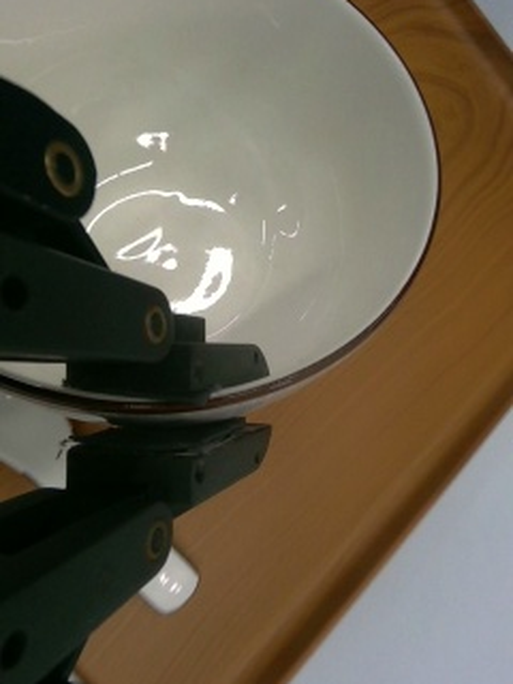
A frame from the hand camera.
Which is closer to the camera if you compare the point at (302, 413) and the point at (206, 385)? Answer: point at (206, 385)
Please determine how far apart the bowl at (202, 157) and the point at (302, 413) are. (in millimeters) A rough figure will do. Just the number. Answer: 103
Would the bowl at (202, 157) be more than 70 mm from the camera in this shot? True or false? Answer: true
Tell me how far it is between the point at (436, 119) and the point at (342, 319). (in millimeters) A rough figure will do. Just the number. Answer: 191
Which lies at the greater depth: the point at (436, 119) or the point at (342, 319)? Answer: point at (436, 119)
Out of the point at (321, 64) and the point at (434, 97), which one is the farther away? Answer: point at (434, 97)
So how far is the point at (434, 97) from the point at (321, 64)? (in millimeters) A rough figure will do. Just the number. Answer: 141
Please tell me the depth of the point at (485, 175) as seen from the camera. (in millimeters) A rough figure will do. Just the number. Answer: 251
